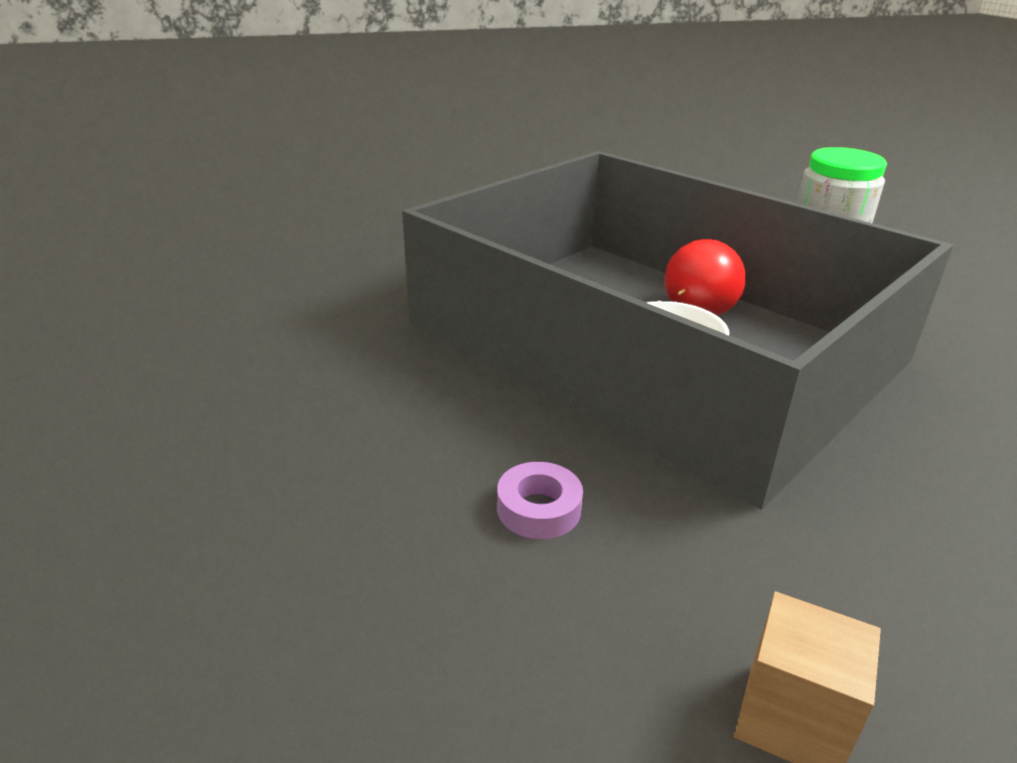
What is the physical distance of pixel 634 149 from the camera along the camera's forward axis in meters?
1.329

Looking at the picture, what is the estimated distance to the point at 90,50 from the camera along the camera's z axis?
209.1 centimetres

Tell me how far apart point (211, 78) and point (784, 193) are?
138.6 centimetres

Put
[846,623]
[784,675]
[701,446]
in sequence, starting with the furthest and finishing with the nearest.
[701,446], [846,623], [784,675]

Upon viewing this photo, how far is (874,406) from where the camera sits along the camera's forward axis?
65.1 cm

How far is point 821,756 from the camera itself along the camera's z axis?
0.366 meters

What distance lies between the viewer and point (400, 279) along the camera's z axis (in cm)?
85.4

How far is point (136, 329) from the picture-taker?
745mm

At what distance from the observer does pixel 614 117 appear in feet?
5.011

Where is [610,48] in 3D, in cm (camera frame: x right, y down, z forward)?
(31.4, -102.8, 227.7)

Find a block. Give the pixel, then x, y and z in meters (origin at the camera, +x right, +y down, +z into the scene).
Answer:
(809, 684), at (0.142, 0.142, 0.347)

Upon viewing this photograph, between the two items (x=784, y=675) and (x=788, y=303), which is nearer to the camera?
(x=784, y=675)

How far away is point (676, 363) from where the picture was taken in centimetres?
54.0

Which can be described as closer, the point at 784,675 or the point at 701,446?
the point at 784,675

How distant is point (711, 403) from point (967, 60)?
2.293m

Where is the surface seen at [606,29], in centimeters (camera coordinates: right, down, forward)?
(34.8, -125.2, 262.6)

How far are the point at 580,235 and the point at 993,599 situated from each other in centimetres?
58.9

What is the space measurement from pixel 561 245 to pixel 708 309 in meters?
0.222
